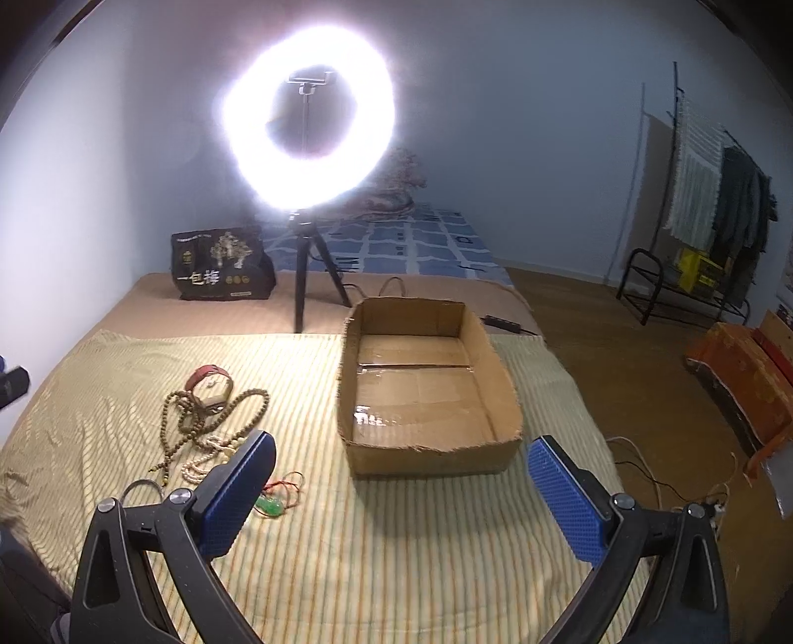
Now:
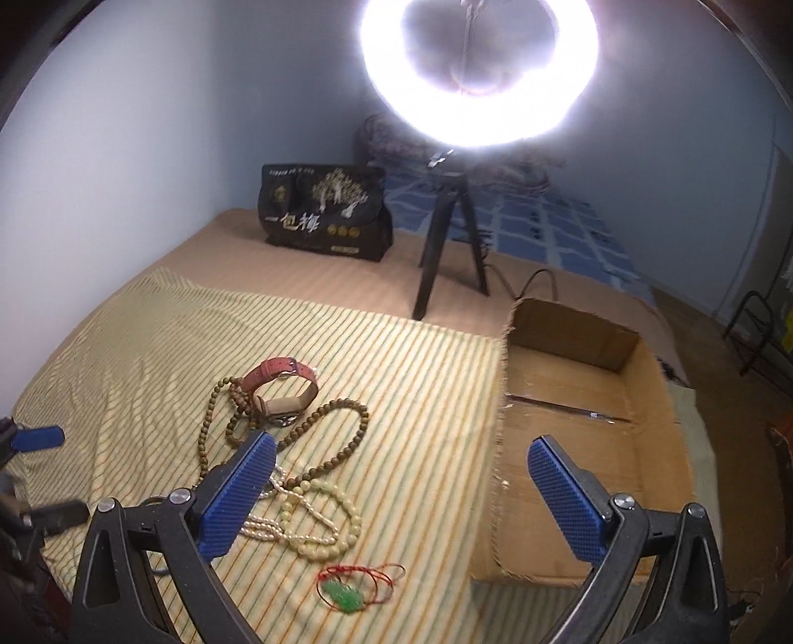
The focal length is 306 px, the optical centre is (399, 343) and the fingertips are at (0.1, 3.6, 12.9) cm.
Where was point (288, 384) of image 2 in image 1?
[215, 388]
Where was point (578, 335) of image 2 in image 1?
[413, 315]
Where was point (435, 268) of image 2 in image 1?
[302, 293]
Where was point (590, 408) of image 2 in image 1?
[432, 362]
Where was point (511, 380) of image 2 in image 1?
[363, 356]
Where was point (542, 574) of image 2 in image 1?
[405, 469]
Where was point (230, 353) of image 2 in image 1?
[171, 379]
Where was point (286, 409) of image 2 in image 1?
[215, 402]
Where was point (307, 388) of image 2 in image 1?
[227, 386]
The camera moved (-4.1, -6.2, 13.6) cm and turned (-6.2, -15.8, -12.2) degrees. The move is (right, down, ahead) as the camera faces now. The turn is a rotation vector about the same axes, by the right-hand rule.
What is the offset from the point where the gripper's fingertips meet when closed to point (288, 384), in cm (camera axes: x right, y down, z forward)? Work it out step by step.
Same point in image 1: (215, 388)
Lens distortion: large, but it mostly cancels out here
Corrected for the turn = (215, 388) rotated by (6.2, 15.8, 12.2) degrees = (314, 325)
Parallax in y = 325 - 384 = -59 px
Pixels from centre = 325 - 343 = -18 px
Depth = (focal length × move down - pixels from centre × move ahead) / parallax = (306 × (-6.2) - (-18) × 13.6) / (-59) = (-1897.2 - (-244.8)) / (-59) = -1652.4 / (-59) = 28.0 cm
Right of the camera ≈ -10.8 cm
Down from the camera ≈ 3.9 cm
Offset = (right, down, depth) - fingertips = (-10.8, 3.9, 28.0) - (0.1, 3.6, 12.9) = (-10.9, 0.3, 15.1) cm
Between the fingers? no
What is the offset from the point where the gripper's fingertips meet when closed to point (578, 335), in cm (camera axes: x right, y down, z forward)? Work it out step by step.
Same point in image 1: (413, 315)
Lens distortion: too large to triangulate
Depth by eye ≈ 29.9 cm
Right of the camera ≈ 20.0 cm
Down from the camera ≈ -0.9 cm
Offset = (right, down, depth) - fingertips = (20.0, -0.9, 29.9) - (0.1, 3.6, 12.9) = (19.9, -4.5, 17.0) cm
Between the fingers? no
